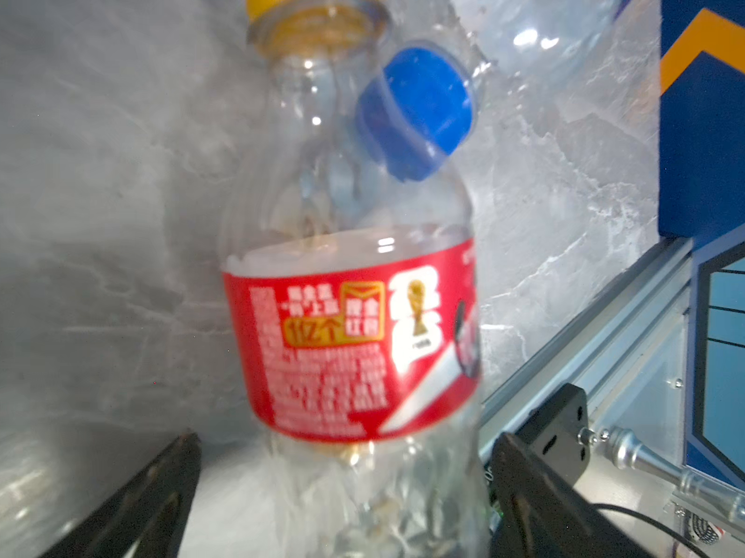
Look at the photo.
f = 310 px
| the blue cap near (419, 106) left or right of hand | Right |
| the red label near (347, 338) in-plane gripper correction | Right by 0.1 cm, up by 5.3 cm |
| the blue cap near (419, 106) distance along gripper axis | 2.6 cm |
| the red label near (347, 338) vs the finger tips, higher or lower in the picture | Higher |
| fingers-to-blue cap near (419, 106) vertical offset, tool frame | Up by 8.8 cm |
